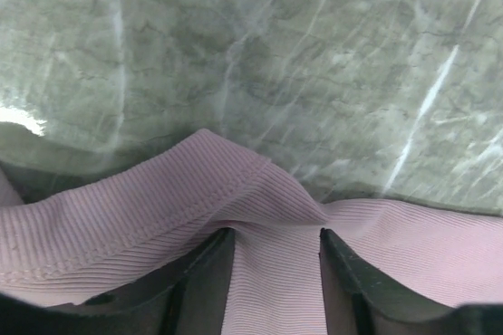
[request] I want to know how far the pink cloth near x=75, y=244 is from the camera. (Unit: inches)
[reply] Roughly 4.4 inches.
[request] Is the pink cloth left or right of the robot hand?
[reply] Left.
